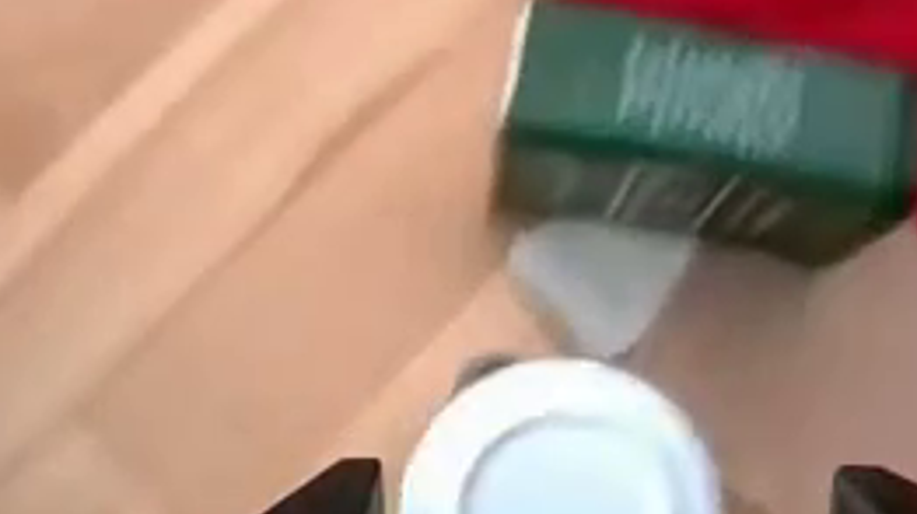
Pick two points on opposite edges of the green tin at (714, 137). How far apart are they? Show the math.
Real size ≈ 8.0 cm
Edges: (507, 102), (914, 171)
Apparent size = √((914 - 507)² + (171 - 102)²) = 413 px
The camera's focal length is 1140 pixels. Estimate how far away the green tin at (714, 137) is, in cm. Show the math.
Distance from the camera = focal length · real size / apparent size = 1140 · 8.0 / 413 = 22.1 cm
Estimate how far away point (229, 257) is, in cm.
27.2
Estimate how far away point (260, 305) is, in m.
0.271
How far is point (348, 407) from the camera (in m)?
0.268
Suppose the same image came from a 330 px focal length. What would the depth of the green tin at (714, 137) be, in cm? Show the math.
Distance from the camera = focal length · real size / apparent size = 330 · 8.0 / 413 = 6.4 cm
